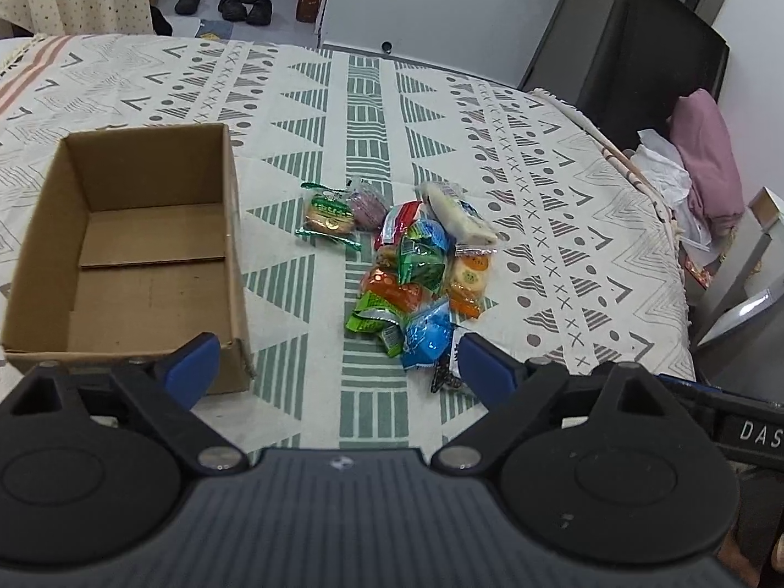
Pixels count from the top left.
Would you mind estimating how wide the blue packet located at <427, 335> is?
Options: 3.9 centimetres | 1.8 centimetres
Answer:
3.9 centimetres
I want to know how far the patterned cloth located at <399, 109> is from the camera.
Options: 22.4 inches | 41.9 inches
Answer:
22.4 inches
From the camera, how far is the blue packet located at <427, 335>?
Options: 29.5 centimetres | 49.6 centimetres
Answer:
29.5 centimetres
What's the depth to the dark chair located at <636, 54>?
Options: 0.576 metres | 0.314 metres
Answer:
0.576 metres
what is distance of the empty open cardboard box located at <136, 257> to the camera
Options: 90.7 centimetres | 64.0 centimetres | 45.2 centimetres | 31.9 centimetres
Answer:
31.9 centimetres
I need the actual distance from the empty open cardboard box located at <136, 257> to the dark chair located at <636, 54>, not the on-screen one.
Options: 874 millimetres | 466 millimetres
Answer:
874 millimetres
